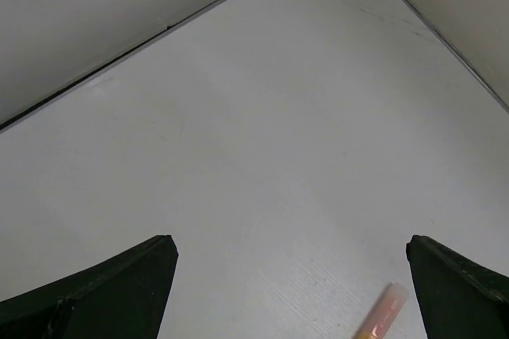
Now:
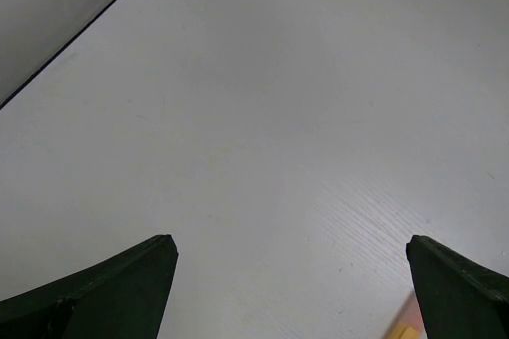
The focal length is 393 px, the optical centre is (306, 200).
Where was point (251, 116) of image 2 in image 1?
[249, 150]
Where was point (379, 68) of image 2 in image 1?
[350, 127]
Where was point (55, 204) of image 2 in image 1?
[70, 201]
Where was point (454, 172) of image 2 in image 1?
[404, 213]
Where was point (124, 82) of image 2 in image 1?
[145, 108]
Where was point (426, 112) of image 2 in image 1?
[384, 165]
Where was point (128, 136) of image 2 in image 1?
[144, 152]
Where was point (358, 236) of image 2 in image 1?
[330, 256]
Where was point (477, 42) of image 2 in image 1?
[421, 119]
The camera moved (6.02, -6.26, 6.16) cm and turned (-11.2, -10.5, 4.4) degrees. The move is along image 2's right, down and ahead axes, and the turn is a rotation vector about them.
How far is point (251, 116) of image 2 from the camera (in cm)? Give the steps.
Same point in image 1: (249, 150)
Lens distortion: small
With the camera's turn undone = (249, 150) rotated by (11.2, 10.5, -4.4) degrees = (314, 72)
Shift in x = 314 - 251 = 63 px
Pixels from centre = 314 - 306 = 8 px
Depth = (focal length × move right - pixels from centre × move ahead) / shift = (393 × 6.02 - 8 × 6.16) / 63 = (2365.86 - 49.28) / 63 = 2316.58 / 63 = 36.8 cm
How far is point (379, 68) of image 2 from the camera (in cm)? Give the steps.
Same point in image 1: (350, 127)
Lens distortion: small
With the camera's turn undone = (350, 127) rotated by (11.2, 10.5, -4.4) degrees = (421, 32)
Shift in x = 421 - 379 = 42 px
Pixels from centre = 421 - 306 = 115 px
Depth = (focal length × move right - pixels from centre × move ahead) / shift = (393 × 6.02 - 115 × 6.16) / 42 = (2365.86 - 708.4) / 42 = 1657.46 / 42 = 39.5 cm
